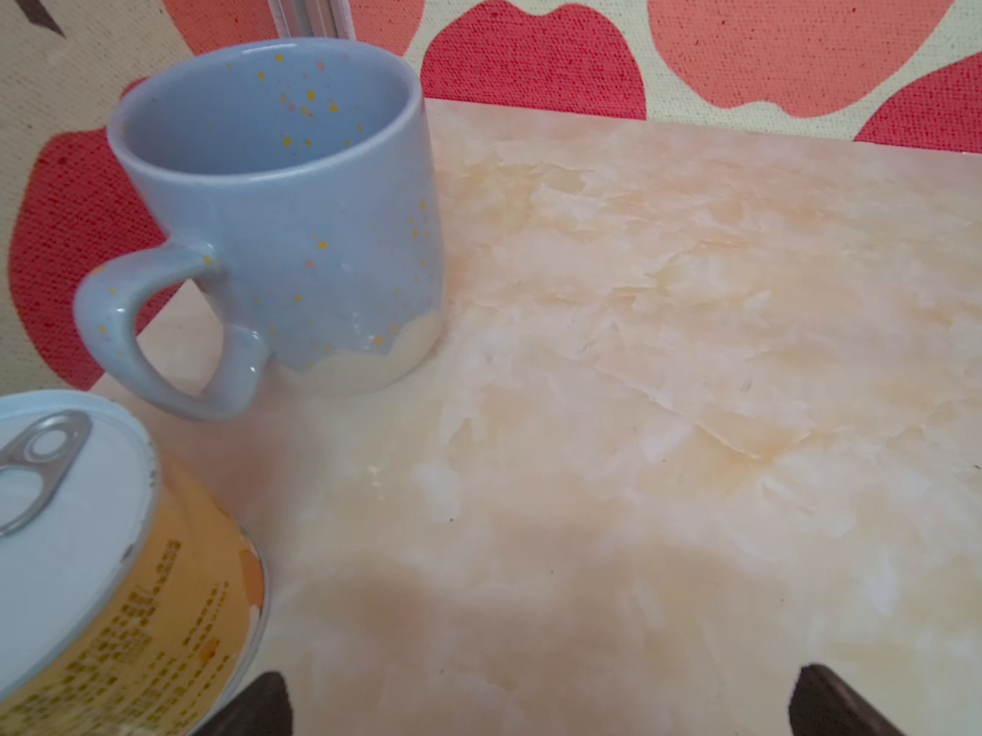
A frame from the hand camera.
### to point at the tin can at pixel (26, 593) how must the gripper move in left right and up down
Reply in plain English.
About 10.2cm to the left and 1.3cm up.

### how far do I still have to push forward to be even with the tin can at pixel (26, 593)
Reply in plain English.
Something like 1.1cm.

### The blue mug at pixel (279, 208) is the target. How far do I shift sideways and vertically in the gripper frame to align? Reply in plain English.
It's 6.7cm to the left and 7.4cm up in the gripper's frame.

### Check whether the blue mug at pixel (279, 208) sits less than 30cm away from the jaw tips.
Yes

